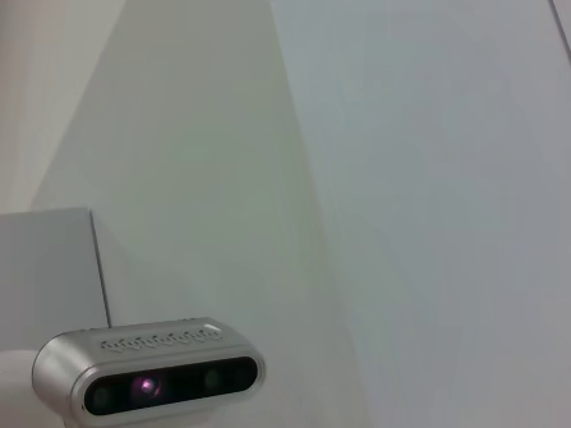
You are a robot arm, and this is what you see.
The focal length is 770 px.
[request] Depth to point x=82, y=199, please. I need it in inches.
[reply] 96.9 in
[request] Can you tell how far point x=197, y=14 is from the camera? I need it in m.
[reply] 1.620 m
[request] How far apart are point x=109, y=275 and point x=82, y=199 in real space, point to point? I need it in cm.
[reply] 33.3 cm
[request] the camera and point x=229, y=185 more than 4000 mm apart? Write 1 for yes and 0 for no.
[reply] 0
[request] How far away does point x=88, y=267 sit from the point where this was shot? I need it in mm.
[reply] 2362 mm
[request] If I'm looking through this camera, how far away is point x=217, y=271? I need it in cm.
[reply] 161.8 cm
